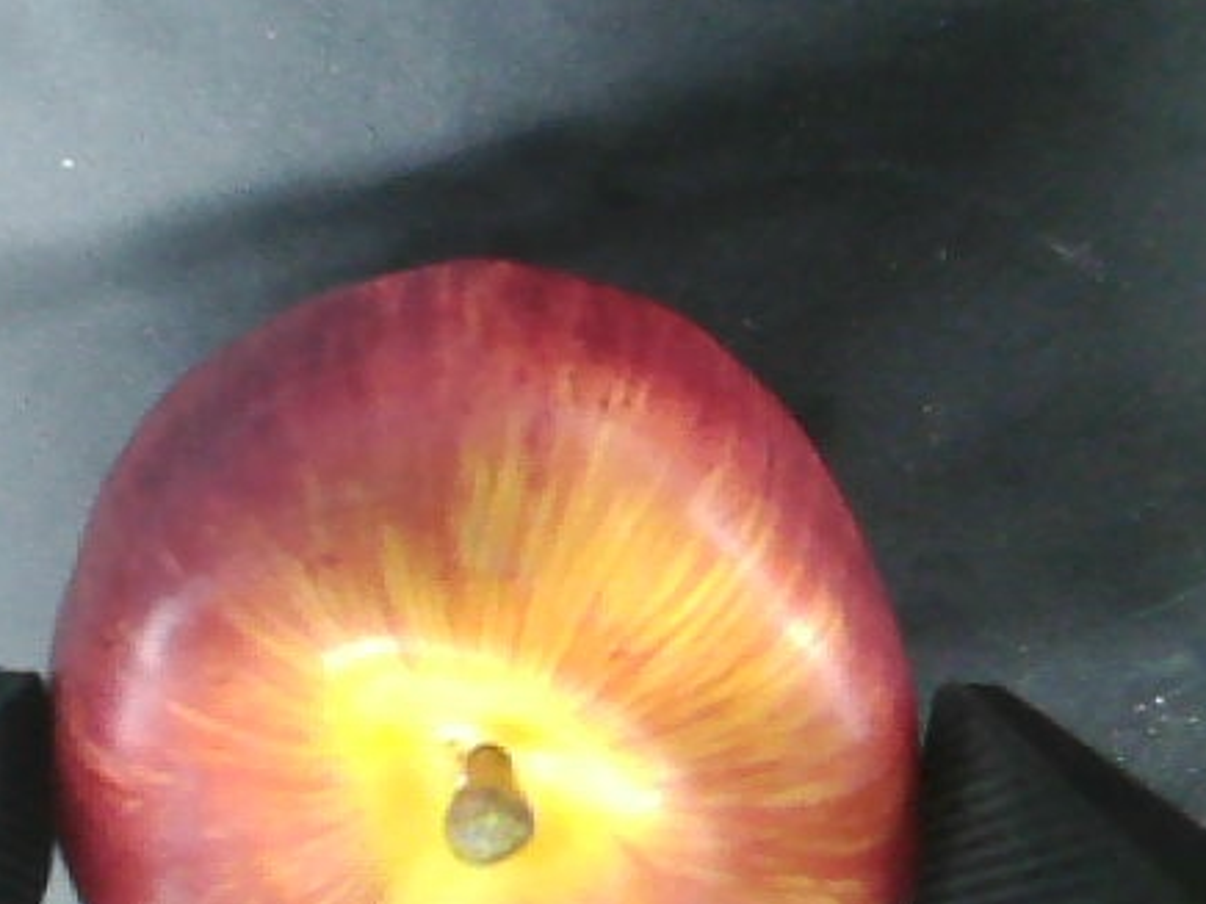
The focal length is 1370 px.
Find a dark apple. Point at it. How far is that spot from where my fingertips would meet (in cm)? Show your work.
Where the fingertips would meet: at (505, 778), depth ≈ 12.0 cm
Dark apple: at (488, 717), depth ≈ 10.3 cm
Forward = object depth - fingertip depth = 10.3 - 12.0 = -1.7 cm
Right of the fingertips ≈ -0.1 cm
Down from the fingertips ≈ -0.9 cm
Total distance = sqrt(forward^2 + right^2 + down^2) = sqrt((-1.7)^2 + (-0.1)^2 + (-0.9)^2) = 1.9 cm
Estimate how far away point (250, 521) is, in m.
0.102
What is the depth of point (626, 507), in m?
0.104
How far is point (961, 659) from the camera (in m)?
0.177
